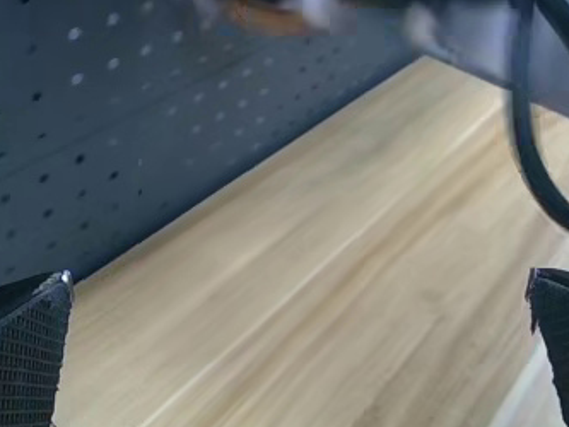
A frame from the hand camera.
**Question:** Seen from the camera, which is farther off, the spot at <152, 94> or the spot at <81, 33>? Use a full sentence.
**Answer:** Looking at the spot at <152, 94> and the spot at <81, 33>, the one further back is the spot at <152, 94>.

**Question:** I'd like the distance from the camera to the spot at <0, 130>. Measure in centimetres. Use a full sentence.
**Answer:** The photo places the spot at <0, 130> at a depth of 29.7 centimeters.

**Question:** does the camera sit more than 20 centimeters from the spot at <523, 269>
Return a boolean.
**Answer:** true

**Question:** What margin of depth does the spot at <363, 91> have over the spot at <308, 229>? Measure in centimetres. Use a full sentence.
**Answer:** In this image, the spot at <363, 91> is behind the spot at <308, 229> by roughly 15.1 centimeters.

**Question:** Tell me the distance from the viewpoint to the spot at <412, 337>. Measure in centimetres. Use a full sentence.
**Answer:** The scene depth at the spot at <412, 337> is 41.2 centimeters.

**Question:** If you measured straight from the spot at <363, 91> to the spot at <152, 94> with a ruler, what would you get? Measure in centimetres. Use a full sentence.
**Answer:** The Euclidean distance from the spot at <363, 91> to the spot at <152, 94> measures 28.9 centimeters.

